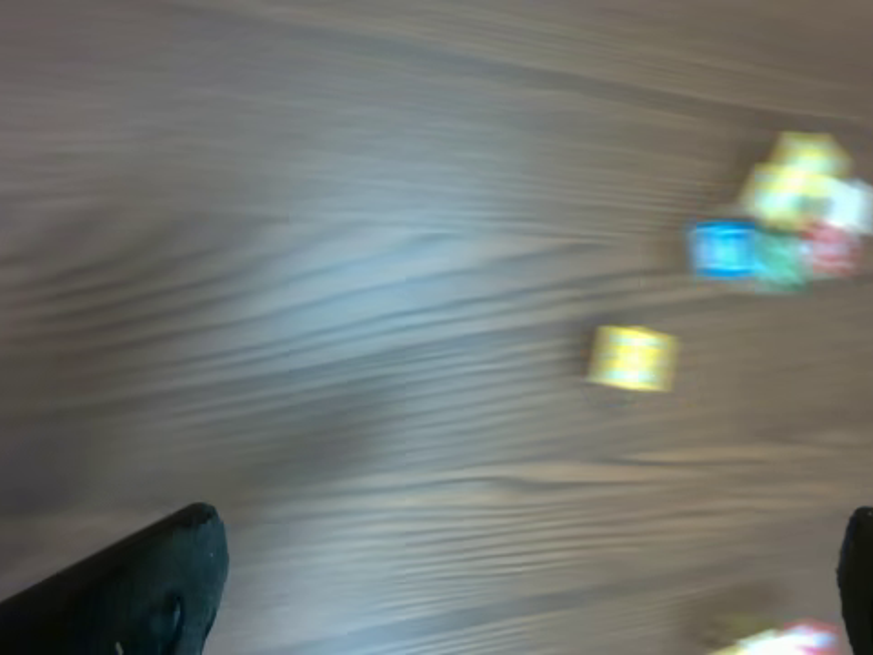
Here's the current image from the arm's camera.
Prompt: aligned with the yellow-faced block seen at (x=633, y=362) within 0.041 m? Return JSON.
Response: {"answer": false}

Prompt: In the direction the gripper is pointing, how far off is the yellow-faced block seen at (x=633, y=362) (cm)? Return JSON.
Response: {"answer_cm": 20}

